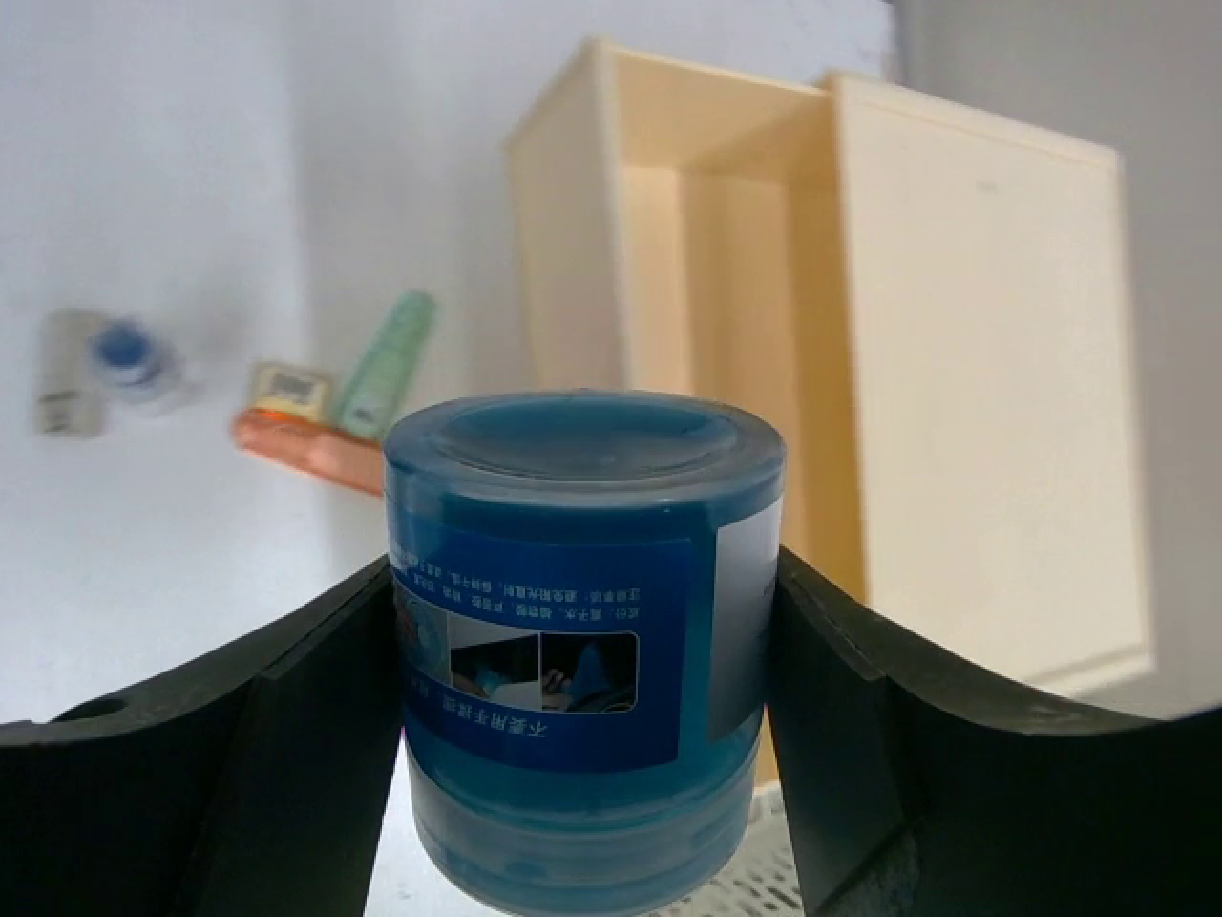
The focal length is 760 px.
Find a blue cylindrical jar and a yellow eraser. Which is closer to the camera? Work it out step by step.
Blue cylindrical jar: pixel (587, 535), depth ≈ 9.5 cm
Yellow eraser: pixel (291, 390), depth ≈ 37.4 cm
Comparison: 9.5 < 37.4
Answer: blue cylindrical jar
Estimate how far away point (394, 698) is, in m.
0.124
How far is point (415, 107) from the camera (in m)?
0.420
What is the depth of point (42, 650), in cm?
33.2
